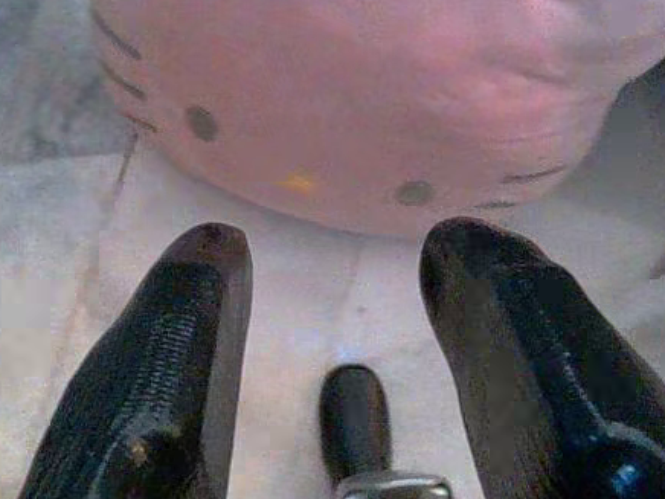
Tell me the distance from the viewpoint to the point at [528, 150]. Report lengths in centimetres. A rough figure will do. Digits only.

49

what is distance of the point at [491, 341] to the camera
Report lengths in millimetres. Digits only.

75

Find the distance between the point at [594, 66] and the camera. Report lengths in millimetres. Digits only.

429

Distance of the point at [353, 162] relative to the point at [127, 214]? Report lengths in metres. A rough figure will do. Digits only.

0.28

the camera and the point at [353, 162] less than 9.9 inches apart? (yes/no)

no

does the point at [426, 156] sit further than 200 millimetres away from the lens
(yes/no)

yes

